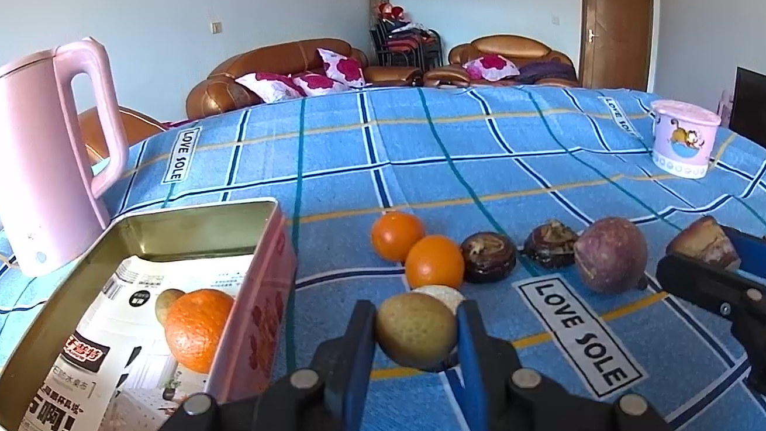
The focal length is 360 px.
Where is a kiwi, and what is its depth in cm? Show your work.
Position in the image: (416, 331)
Edge pixels: (409, 367), (422, 293)
Size in pixels = √((422 - 409)² + (367 - 293)²) = 75 px
True size ≈ 2.4 cm
Distance from the camera = focal length · true size / size in pixels = 360 · 2.4 / 75 = 11.5 cm
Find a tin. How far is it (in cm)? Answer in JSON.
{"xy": [249, 289], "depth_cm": 15.3}
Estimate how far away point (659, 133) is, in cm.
37.6
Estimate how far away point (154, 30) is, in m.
1.64
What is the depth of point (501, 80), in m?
3.04
